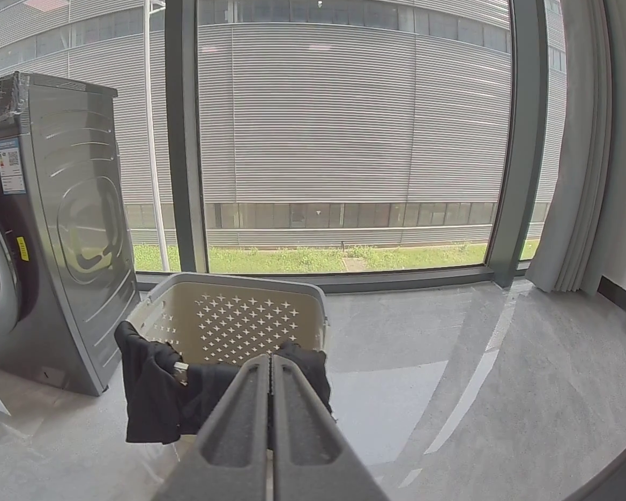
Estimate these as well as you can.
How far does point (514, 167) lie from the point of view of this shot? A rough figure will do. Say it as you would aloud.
one hundred sixteen centimetres
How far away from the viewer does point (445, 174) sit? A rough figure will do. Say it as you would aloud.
one hundred nineteen centimetres
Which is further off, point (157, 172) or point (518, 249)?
point (518, 249)
